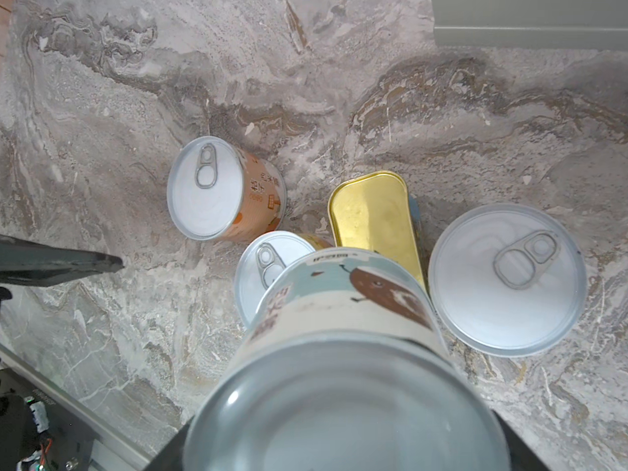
How far into the scene is the point at <131, 355>, counting from the camera? (Unit: millimetres)
=> It's roughly 381 mm from the lens.
How far into the scene is the point at <392, 146>, counting from the camera? (Unit: millimetres)
=> It's roughly 260 mm from the lens.
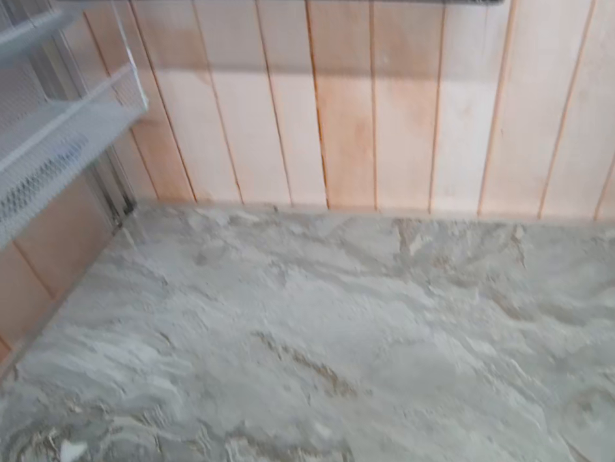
How far into the scene is the point at <335, 49>, counting from the camera? (Unit: millimetres)
=> It's roughly 490 mm from the lens.
How far into the scene is the point at <441, 31>, counting from the camera? (Unit: millimetres)
=> It's roughly 450 mm from the lens.
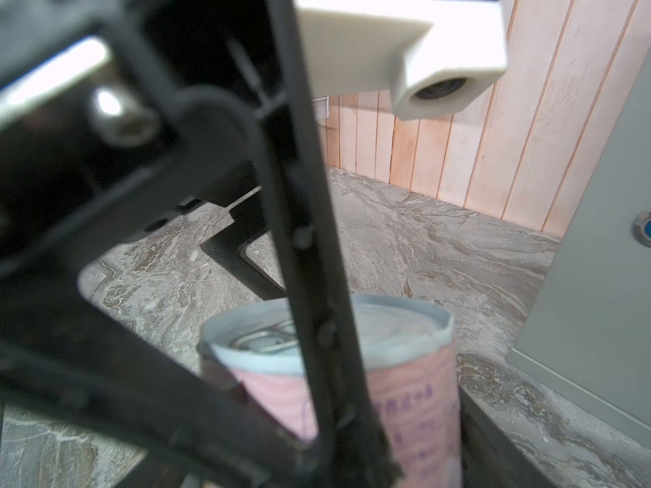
How far into the scene is the point at <519, 428>, counting from the camera? (Unit: millimetres)
=> It's roughly 241 mm from the lens.
How far into the scene is the point at <641, 403>, counting from the camera? (Unit: millimetres)
=> It's roughly 214 mm from the lens.
